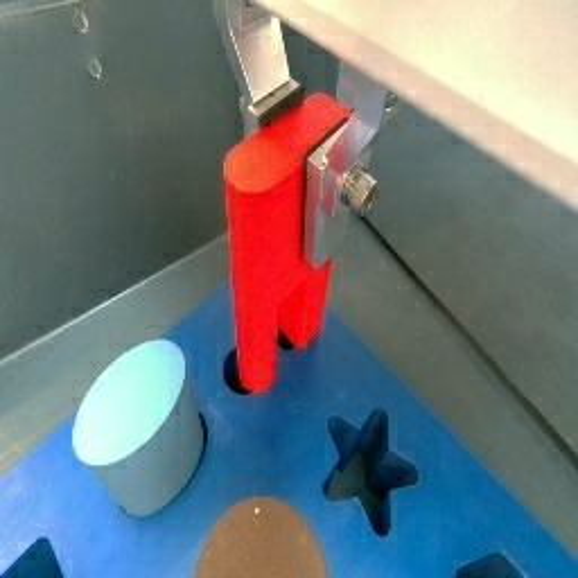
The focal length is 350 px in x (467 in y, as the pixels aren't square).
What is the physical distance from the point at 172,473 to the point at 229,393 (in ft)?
0.150

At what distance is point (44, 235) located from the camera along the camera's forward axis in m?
0.230

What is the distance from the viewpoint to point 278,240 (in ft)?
0.414

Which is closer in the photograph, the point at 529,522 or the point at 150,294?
the point at 529,522

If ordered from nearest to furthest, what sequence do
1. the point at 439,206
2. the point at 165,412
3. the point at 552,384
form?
the point at 165,412
the point at 552,384
the point at 439,206

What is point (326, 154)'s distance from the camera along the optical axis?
4.52 inches

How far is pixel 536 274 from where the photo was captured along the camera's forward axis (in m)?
0.239

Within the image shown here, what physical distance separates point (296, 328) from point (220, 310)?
5.0 centimetres

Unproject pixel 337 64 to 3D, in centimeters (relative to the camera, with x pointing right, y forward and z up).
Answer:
(4.8, 30.7, 14.8)

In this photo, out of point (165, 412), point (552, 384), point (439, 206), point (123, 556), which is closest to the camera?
point (165, 412)

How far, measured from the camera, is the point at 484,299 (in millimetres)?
257

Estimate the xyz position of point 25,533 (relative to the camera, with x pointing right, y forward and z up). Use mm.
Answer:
(-109, 148, -78)

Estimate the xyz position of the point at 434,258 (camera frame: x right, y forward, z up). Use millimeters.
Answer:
(121, 280, 18)

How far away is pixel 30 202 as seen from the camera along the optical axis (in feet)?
0.717

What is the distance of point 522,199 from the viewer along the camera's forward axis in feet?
0.808

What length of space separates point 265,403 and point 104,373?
80 mm

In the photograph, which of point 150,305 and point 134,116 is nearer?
point 134,116

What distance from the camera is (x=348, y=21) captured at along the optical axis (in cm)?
7.6

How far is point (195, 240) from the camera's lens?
0.295 m

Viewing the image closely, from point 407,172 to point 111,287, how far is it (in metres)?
0.249

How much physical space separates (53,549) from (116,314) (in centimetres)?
13.4

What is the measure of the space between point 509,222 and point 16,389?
34.9 centimetres

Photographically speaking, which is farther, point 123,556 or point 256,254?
point 123,556
